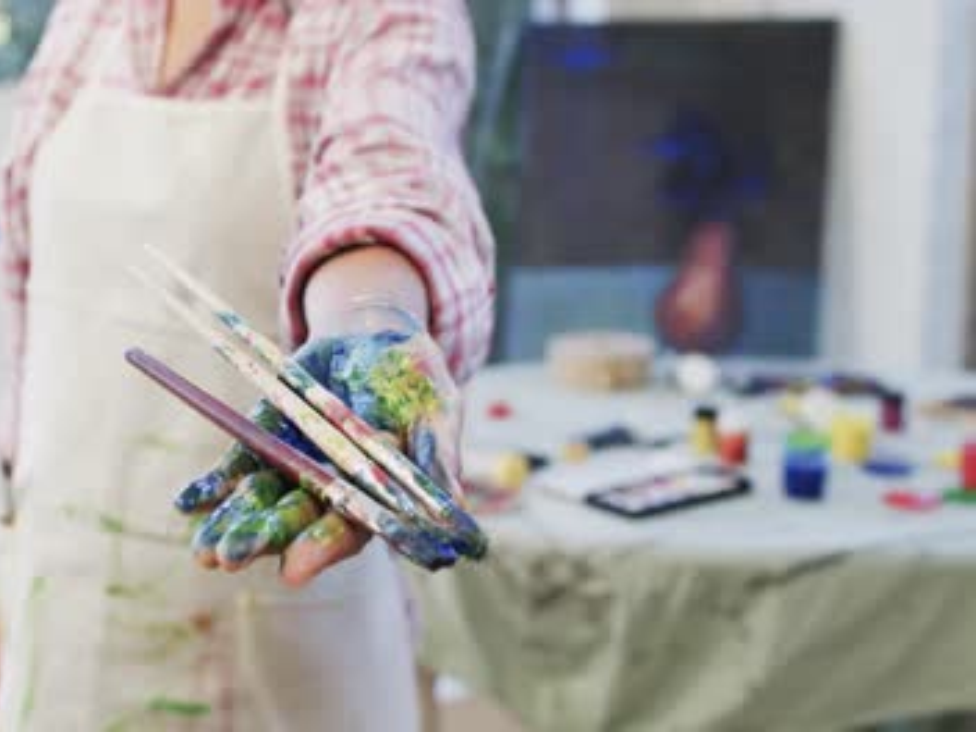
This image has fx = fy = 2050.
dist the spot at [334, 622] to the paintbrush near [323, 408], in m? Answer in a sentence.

The distance from the spot at [334, 622] to the paintbrush near [323, 408] is 0.372 m.

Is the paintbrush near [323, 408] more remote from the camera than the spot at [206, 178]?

No.

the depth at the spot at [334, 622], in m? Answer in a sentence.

The spot at [334, 622] appears at a camera distance of 1.379 m.

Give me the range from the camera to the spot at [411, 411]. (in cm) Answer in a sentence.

Relative to the camera, the spot at [411, 411] sits at a depth of 105.1 cm.

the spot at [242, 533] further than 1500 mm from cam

No.

